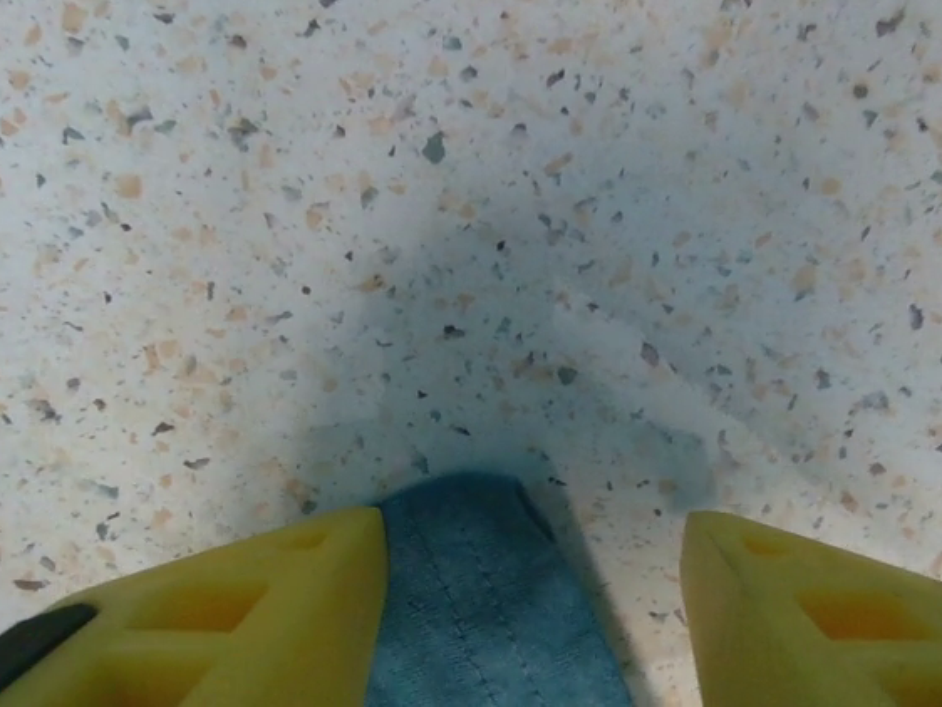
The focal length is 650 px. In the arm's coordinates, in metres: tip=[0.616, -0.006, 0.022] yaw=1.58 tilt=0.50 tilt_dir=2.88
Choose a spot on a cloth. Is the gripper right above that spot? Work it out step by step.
Cloth: pixel (488, 624)
Going straight down, the gripper lands at: (530, 537)
Gap right in the picture ≈ -0.006 m
Gap up in the picture ≈ -0.013 m
Picture right, in the arm's axes = (cos(yaw), sin(yaw)) = (cos(1.58), sin(1.58)) = (-0.009, 1.000)
Picture up, in the arm's axes = (-sin(yaw), cos(yaw)) = (-1.000, -0.009)
Move = gap right * picture right + gap up * picture up = -0.006 * (-0.009, 1.000) + (-0.013) * (-1.000, -0.009) = (0.013, -0.006) m
New position = tip + move = (0.616, -0.006) + (0.013, -0.006) = (0.629, -0.012) m
Distance to move = sqrt(0.013^2 + (-0.006)^2) = 0.014 m
Lined up (within 0.02 m)? 0.014 < 0.02, so yes
